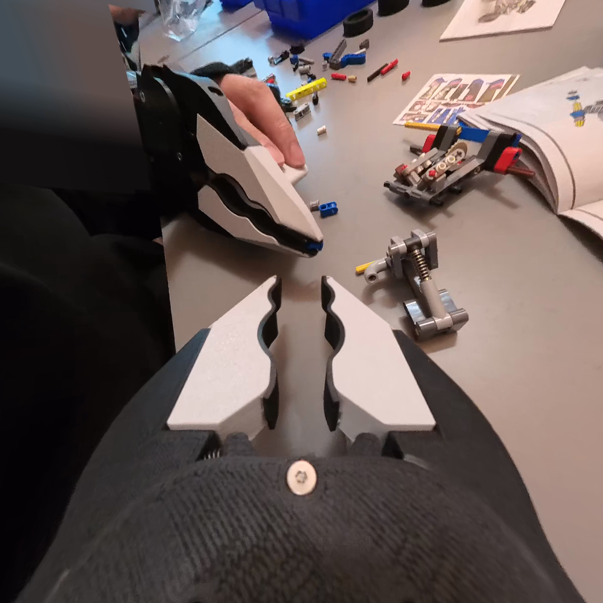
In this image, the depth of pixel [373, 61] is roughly 32.3 centimetres.
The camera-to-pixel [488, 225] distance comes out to 17.4 centimetres.
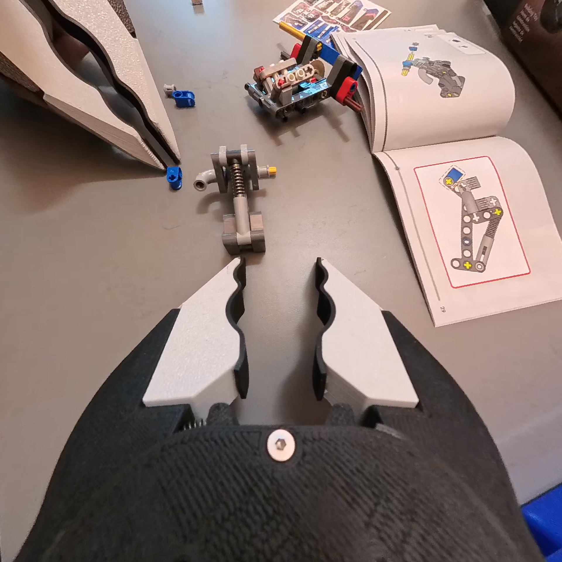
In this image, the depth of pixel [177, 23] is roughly 21.6 centimetres.
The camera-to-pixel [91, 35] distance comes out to 12.9 centimetres.
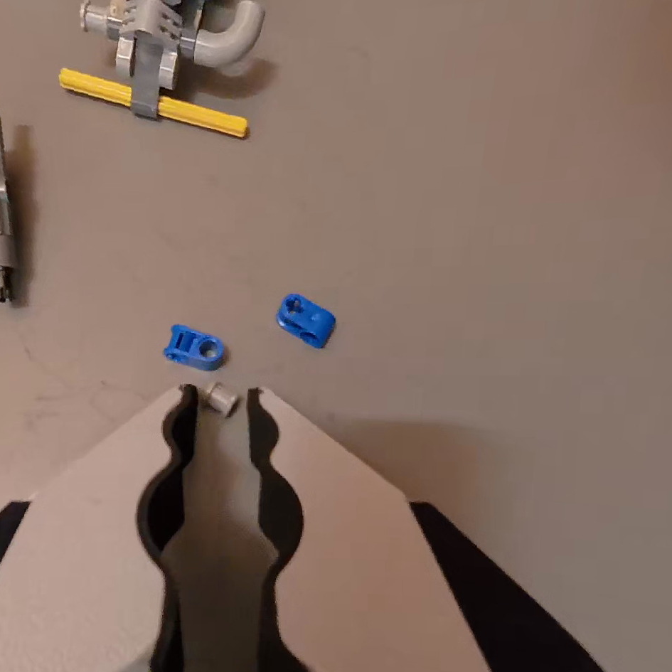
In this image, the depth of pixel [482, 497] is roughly 15.8 centimetres.
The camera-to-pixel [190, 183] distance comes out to 17.5 centimetres.
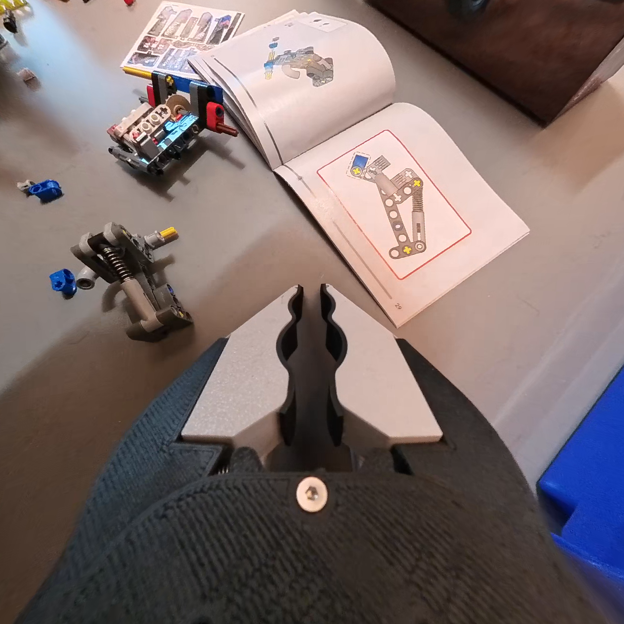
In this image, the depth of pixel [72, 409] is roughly 14.2 centimetres.
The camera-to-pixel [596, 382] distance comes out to 13.6 centimetres.
